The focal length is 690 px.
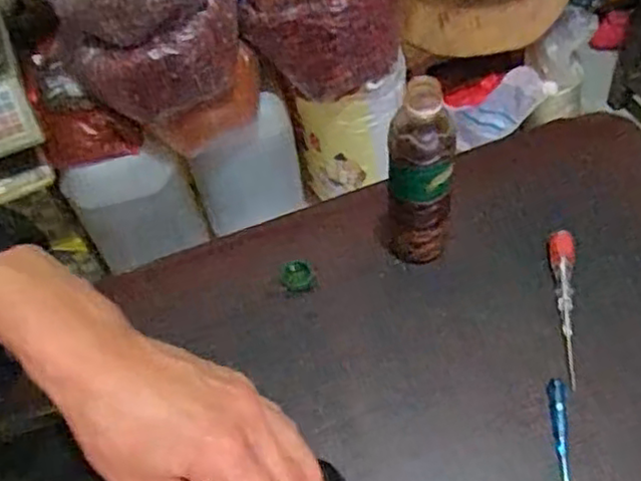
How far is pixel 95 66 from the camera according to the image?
3.653ft

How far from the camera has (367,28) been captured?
1154mm

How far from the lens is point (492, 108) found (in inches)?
59.89

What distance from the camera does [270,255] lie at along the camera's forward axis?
721mm

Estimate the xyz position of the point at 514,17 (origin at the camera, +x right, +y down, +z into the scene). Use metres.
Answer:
(0.367, -0.422, 1.311)

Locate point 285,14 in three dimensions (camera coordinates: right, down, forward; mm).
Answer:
(-59, -378, 1159)

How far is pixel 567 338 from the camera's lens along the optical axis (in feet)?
2.169

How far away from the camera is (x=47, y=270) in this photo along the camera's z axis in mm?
351

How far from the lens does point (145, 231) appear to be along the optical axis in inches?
52.76

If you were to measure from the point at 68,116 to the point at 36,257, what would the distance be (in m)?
0.916

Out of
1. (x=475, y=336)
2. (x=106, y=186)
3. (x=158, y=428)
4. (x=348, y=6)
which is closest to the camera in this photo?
(x=158, y=428)

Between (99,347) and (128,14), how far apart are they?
0.813 m

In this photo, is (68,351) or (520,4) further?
(520,4)

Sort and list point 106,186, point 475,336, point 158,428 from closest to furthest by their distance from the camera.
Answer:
point 158,428
point 475,336
point 106,186

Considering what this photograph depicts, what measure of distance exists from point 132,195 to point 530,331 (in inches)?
33.44

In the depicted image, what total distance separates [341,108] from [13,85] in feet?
1.867

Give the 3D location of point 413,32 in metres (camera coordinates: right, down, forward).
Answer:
(0.177, -0.394, 1.312)

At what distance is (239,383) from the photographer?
36.3cm

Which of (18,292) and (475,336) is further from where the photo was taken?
(475,336)

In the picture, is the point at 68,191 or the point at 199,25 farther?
the point at 68,191

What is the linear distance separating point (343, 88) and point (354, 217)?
580 mm

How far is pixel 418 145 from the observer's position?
0.592 metres

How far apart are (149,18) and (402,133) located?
605 mm
